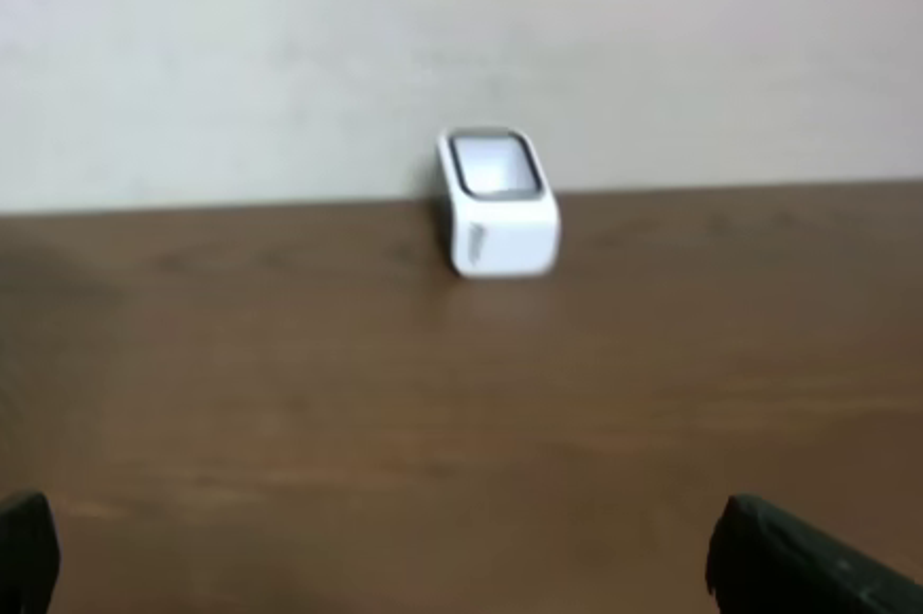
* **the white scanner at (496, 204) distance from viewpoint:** 54.1 centimetres
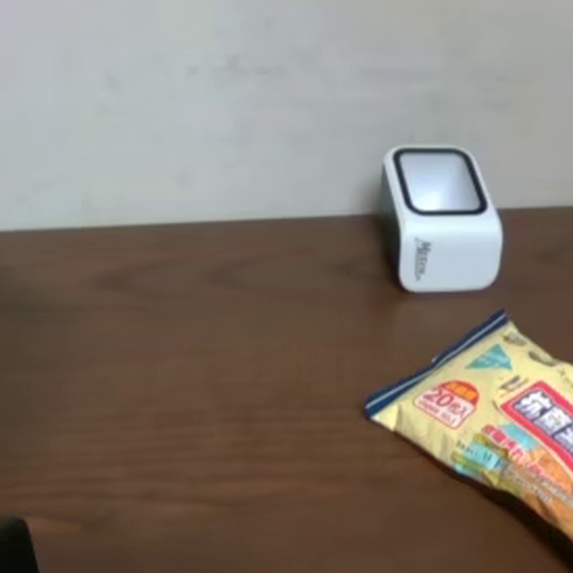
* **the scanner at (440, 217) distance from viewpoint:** 54.5 centimetres
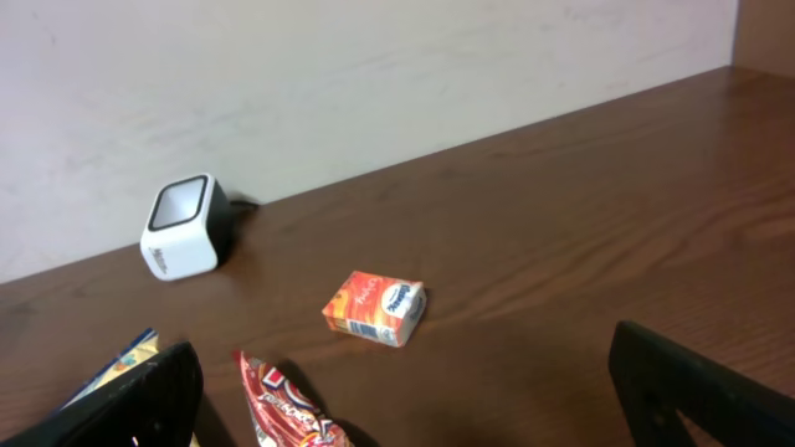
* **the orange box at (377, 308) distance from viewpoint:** 31.6 centimetres
